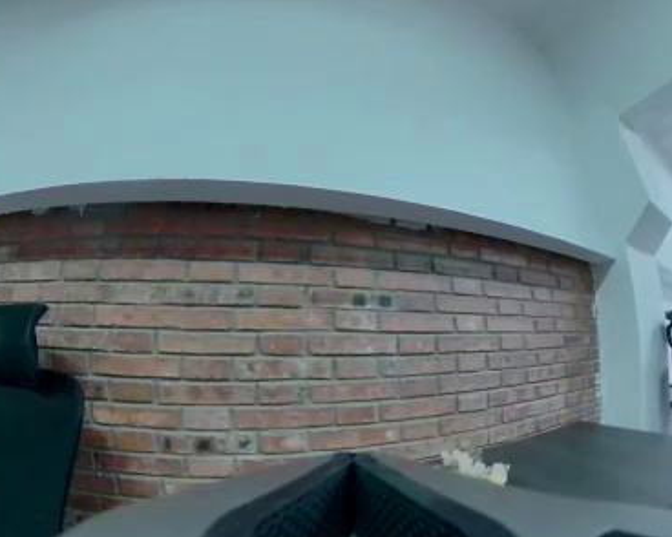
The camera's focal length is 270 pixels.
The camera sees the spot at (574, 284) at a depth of 93.0 centimetres.
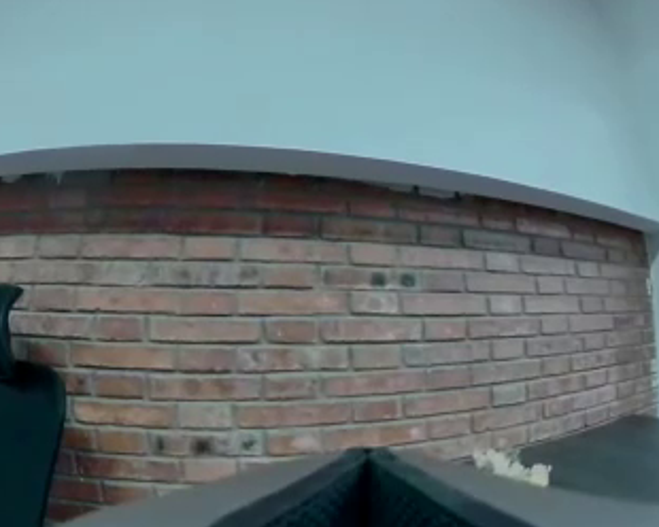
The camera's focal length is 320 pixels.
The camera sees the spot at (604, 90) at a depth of 84.8 centimetres.
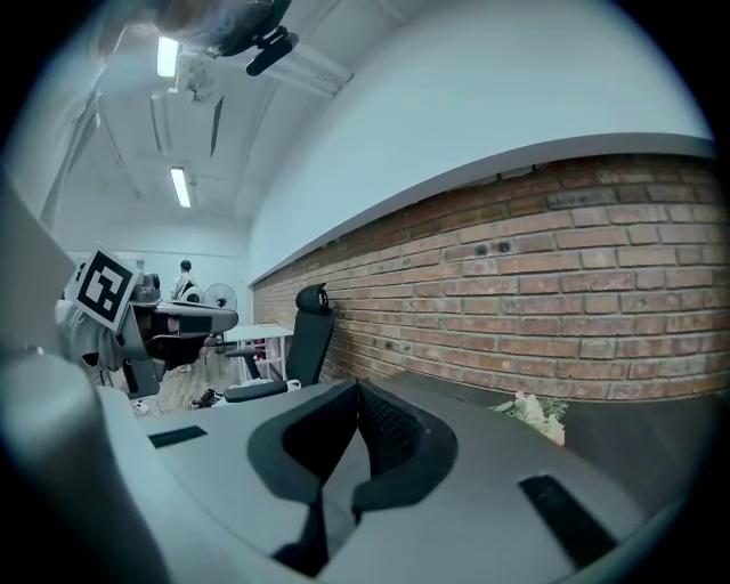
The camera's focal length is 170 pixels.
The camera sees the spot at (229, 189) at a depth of 249.2 centimetres.
